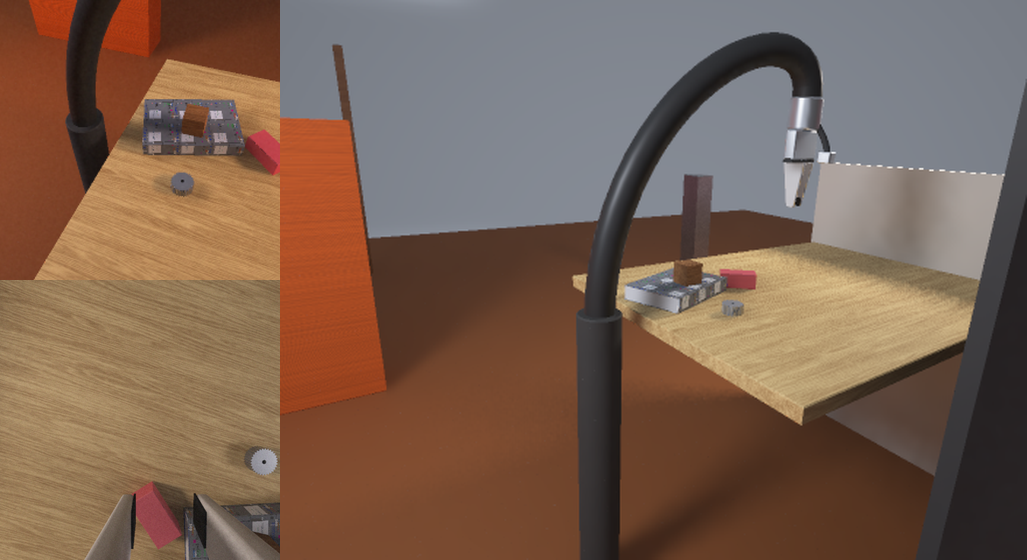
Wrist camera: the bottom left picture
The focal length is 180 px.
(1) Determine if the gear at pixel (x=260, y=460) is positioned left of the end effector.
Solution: No.
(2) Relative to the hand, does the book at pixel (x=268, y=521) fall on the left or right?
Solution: right
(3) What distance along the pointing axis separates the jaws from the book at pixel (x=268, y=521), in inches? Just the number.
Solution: 7
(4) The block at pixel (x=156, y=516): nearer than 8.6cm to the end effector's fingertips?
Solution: No.
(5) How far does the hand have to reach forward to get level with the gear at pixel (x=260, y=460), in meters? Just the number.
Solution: 0.19
